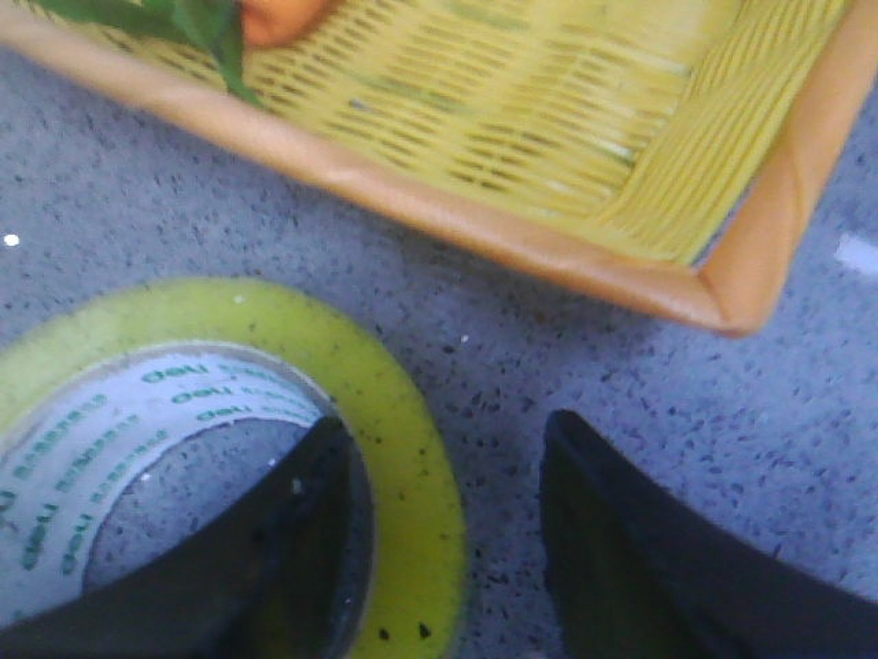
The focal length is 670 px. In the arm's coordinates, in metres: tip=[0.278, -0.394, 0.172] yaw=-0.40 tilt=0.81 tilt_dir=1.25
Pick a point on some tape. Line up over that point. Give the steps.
Tape: pixel (174, 357)
Spot straight below the gripper: (439, 500)
Offset right in the picture ~ -0.056 m
Offset up in the picture ~ 0.028 m
Picture right, in the arm's axes = (cos(yaw), sin(yaw)) = (cos(-0.40), sin(-0.40)) = (0.921, -0.389)
Picture up, in the arm's axes = (-sin(yaw), cos(yaw)) = (0.389, 0.921)
Move = offset right * picture right + offset up * picture up = -0.056 * (0.921, -0.389) + 0.028 * (0.389, 0.921) = (-0.041, 0.048) m
Target = tip + move = (0.278, -0.394) + (-0.041, 0.048) = (0.237, -0.346) m
Length of the move = sqrt((-0.041)**2 + 0.048**2) = 0.063 m
Lined up already (within 0.02 m)? 0.063 >= 0.02, so no
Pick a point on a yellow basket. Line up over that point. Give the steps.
Yellow basket: pixel (578, 140)
Spot straight below the gripper: (439, 500)
Offset right in the picture ~ 0.038 m
Offset up in the picture ~ 0.114 m
Picture right, in the arm's axes = (cos(yaw), sin(yaw)) = (cos(-0.40), sin(-0.40)) = (0.921, -0.389)
Picture up, in the arm's axes = (-sin(yaw), cos(yaw)) = (0.389, 0.921)
Move = offset right * picture right + offset up * picture up = 0.038 * (0.921, -0.389) + 0.114 * (0.389, 0.921) = (0.079, 0.090) m
Target = tip + move = (0.278, -0.394) + (0.079, 0.090) = (0.357, -0.304) m
Length of the move = sqrt(0.079**2 + 0.090**2) = 0.120 m
Lined up already (within 0.02 m)? 0.120 >= 0.02, so no
